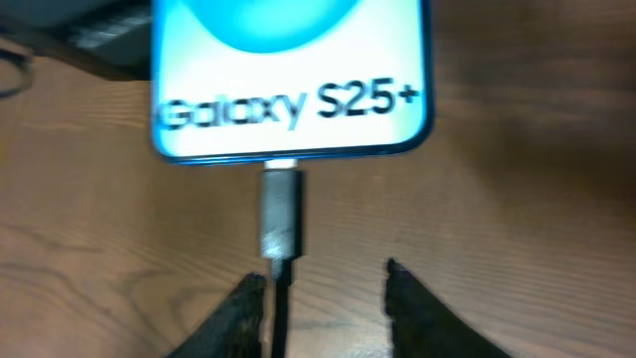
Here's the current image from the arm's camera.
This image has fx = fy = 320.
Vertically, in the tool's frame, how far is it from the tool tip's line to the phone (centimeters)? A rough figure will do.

6 centimetres up.

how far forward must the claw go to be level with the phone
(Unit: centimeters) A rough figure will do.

1 centimetre.

